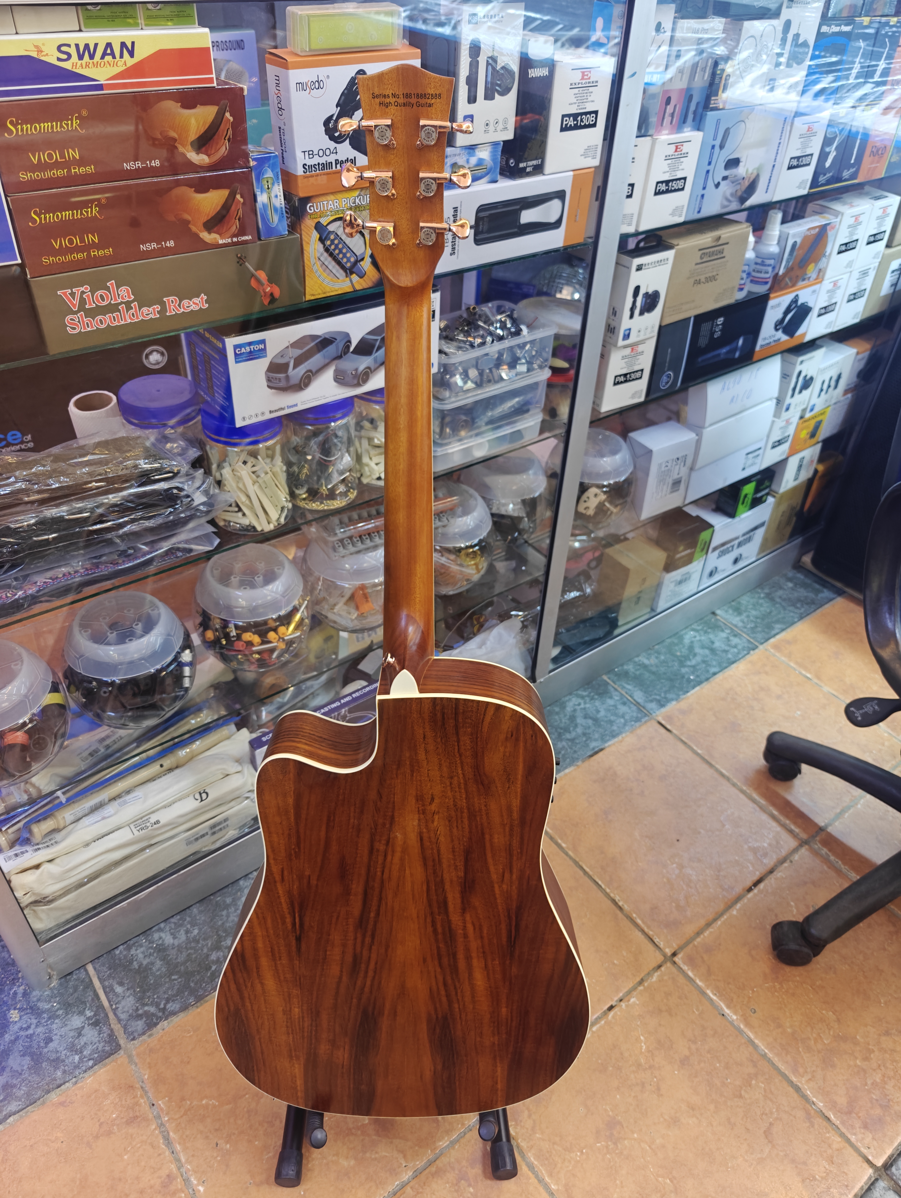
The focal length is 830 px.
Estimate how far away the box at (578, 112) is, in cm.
96.7
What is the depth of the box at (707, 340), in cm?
136.1
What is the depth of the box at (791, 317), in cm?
145.4
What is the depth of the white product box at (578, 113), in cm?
96.7
